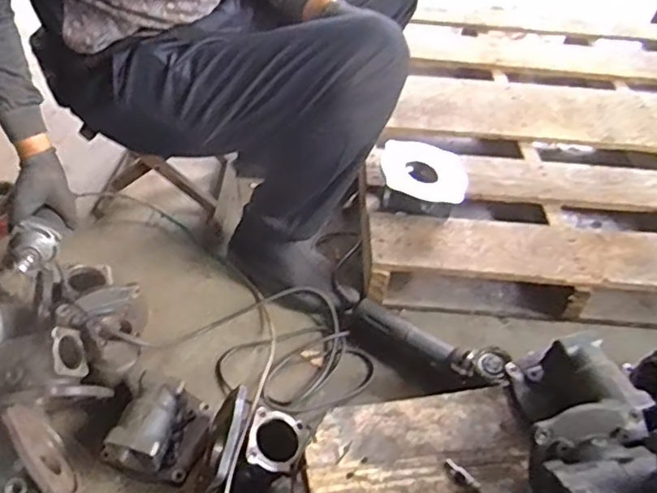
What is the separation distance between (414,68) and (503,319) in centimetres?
81.6

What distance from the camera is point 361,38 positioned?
2.958 feet

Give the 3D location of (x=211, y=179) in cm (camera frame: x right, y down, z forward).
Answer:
(-26.5, -15.1, 136.7)

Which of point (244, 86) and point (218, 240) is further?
point (218, 240)

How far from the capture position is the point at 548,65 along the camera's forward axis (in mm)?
1771

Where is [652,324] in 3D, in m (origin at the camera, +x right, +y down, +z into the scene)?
(0.644, 0.156, 1.265)

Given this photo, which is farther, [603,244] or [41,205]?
[603,244]

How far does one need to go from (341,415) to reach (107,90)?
0.603 meters

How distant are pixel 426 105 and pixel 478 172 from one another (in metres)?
0.246

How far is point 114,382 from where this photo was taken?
0.897m

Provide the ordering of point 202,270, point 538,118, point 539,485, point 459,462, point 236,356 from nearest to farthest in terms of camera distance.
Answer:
point 539,485, point 459,462, point 236,356, point 202,270, point 538,118

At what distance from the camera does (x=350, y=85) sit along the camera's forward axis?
90.0 centimetres

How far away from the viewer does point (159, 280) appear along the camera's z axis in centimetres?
116.0

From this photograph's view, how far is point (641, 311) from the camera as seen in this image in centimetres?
129.1

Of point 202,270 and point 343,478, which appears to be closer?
point 343,478

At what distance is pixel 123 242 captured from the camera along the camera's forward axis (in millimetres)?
1217

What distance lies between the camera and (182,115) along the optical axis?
91.6 centimetres

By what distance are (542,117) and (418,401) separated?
0.928 meters

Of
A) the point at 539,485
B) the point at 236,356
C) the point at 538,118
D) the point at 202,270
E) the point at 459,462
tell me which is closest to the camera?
the point at 539,485

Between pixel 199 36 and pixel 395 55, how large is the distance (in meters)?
0.313

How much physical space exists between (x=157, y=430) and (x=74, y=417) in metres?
0.149

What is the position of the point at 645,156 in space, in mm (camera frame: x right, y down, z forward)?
(752, -215, 1511)

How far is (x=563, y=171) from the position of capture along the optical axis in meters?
1.381
